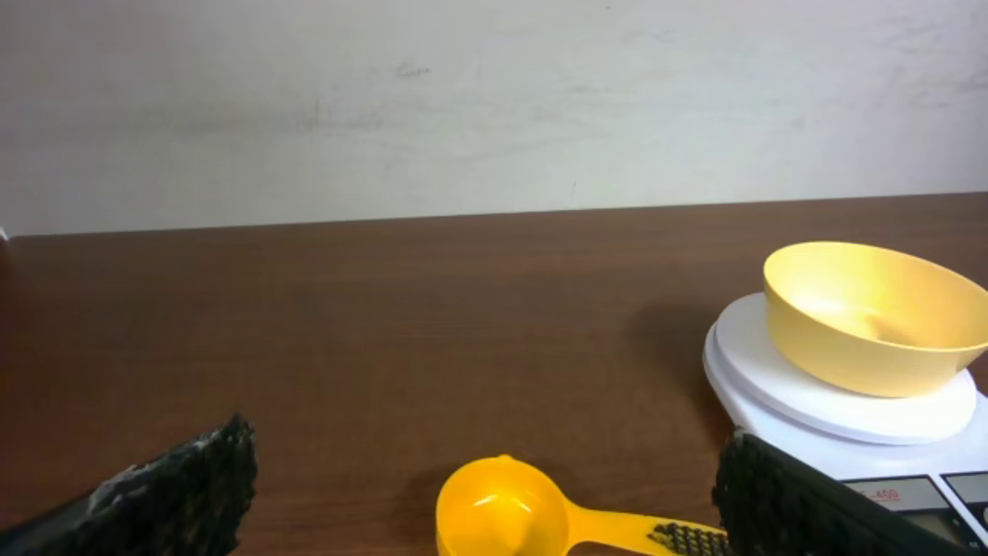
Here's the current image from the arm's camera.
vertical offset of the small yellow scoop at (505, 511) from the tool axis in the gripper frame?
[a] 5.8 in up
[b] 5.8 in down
[b] 5.8 in down
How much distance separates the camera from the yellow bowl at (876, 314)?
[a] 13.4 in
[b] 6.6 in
[a] 13.4 in
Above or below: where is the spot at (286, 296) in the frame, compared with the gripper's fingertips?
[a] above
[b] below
[a] above
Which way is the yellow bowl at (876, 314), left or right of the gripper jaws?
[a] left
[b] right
[b] right
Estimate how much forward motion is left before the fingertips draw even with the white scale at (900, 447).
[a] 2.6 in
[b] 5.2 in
[b] 5.2 in
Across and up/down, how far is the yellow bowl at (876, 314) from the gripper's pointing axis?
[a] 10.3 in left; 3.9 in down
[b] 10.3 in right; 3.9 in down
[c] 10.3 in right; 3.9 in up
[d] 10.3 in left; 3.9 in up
[b] 10.3 in right; 3.9 in down
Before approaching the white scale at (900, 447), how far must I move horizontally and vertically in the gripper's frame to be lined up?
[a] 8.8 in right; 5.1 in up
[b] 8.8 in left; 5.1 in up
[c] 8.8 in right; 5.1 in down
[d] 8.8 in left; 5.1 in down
[c] 8.8 in right; 5.1 in down
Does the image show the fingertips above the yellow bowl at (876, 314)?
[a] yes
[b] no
[b] no
